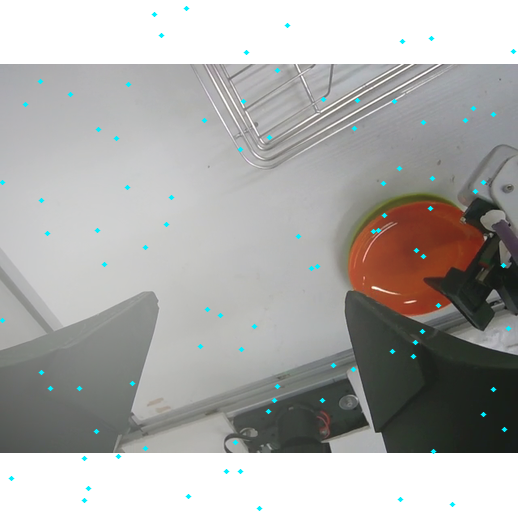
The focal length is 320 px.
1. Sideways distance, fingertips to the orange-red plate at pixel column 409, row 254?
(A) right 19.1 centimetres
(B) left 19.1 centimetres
(A)
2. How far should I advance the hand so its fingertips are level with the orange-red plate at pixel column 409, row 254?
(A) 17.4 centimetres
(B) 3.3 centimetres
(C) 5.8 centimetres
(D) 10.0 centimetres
(A)
